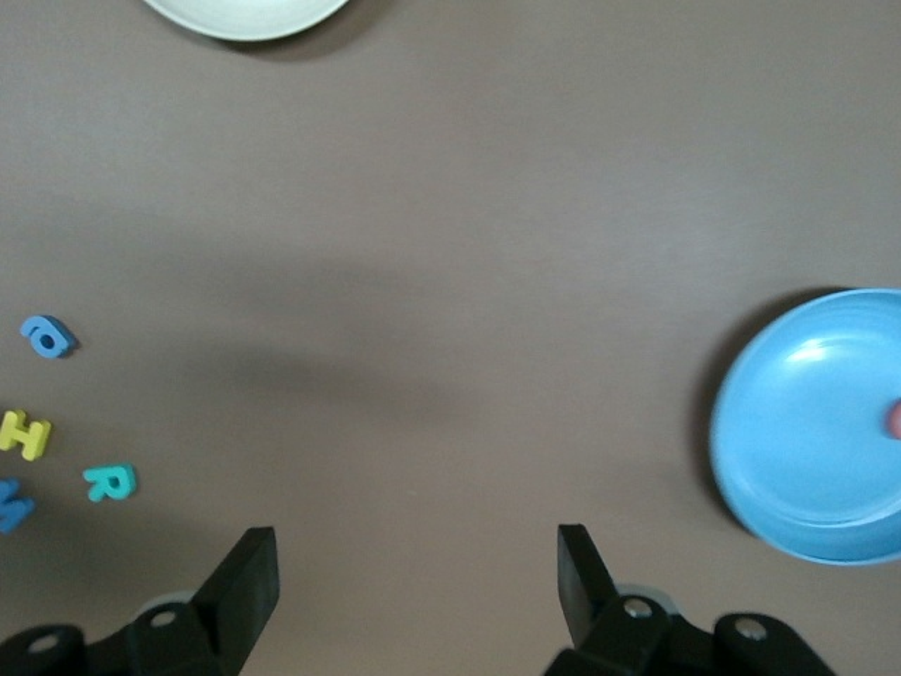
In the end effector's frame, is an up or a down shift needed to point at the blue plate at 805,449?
It's down.

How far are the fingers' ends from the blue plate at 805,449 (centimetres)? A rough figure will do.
35 centimetres, roughly.

